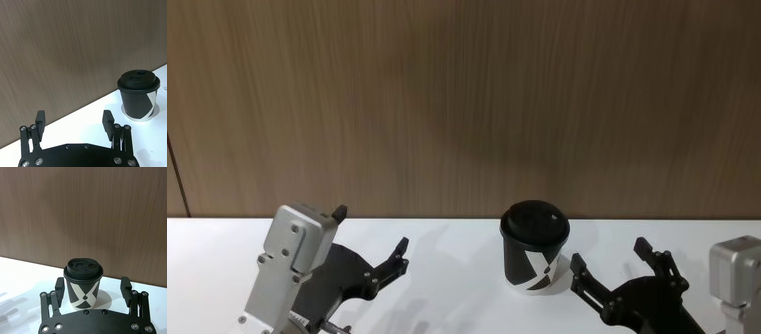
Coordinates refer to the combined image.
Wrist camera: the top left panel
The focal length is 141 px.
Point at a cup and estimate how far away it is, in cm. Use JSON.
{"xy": [138, 96], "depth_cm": 29.5}
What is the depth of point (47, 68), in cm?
37.1
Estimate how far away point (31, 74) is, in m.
0.358
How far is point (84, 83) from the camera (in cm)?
43.5
